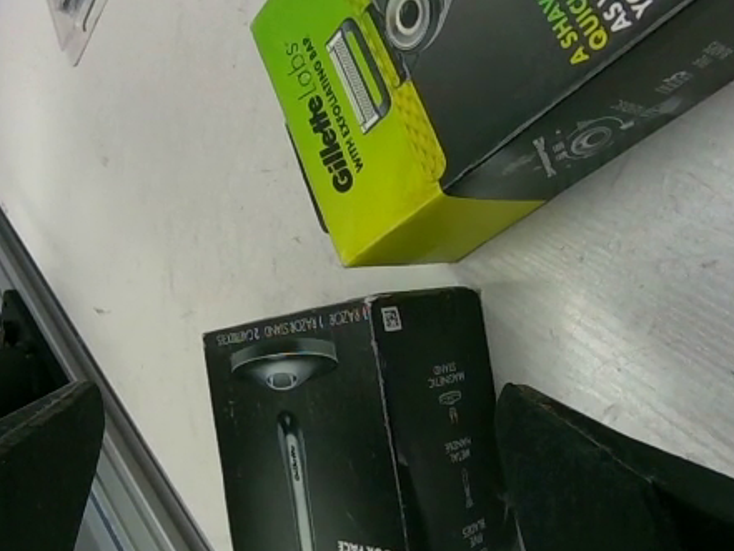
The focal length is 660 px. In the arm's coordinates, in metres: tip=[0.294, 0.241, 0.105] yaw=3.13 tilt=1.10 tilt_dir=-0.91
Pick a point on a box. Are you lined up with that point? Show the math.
Box: at (463, 57)
Going straight down, the gripper lands at: (529, 344)
Gap right in the image ~ 0.012 m, after correcting for the viewing angle (in raw pixels, the point is left of the landing spot)
Gap up in the image ~ 0.079 m
Image right, in the arm's axes = (cos(yaw), sin(yaw)) = (cos(3.13), sin(3.13)) = (-1.000, 0.012)
Image up, in the arm's axes = (-sin(yaw), cos(yaw)) = (-0.012, -1.000)
Move = gap right * image right + gap up * image up = 0.012 * (-1.000, 0.012) + 0.079 * (-0.012, -1.000) = (-0.013, -0.079) m
Goal = tip + move = (0.294, 0.241) + (-0.013, -0.079) = (0.281, 0.162) m
Length of the move = sqrt((-0.013)**2 + (-0.079)**2) = 0.080 m
Lined up (within 0.02 m)? 0.080 >= 0.02, so no
